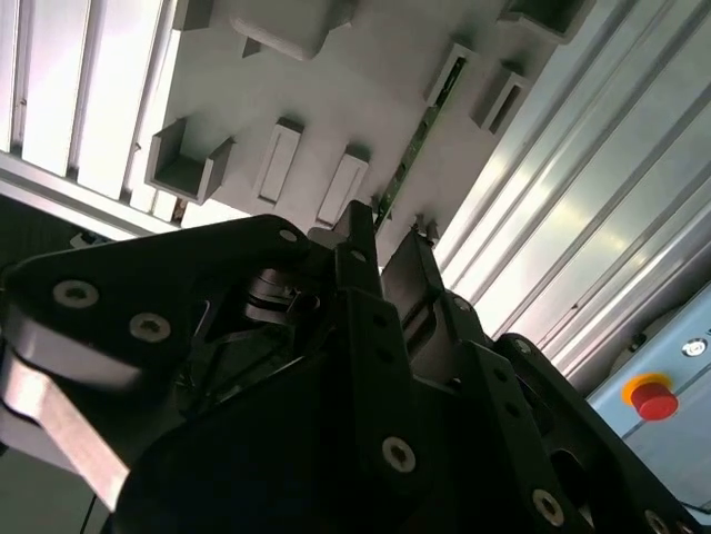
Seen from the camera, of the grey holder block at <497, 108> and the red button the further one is the red button.
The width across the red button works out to 2.7 cm.
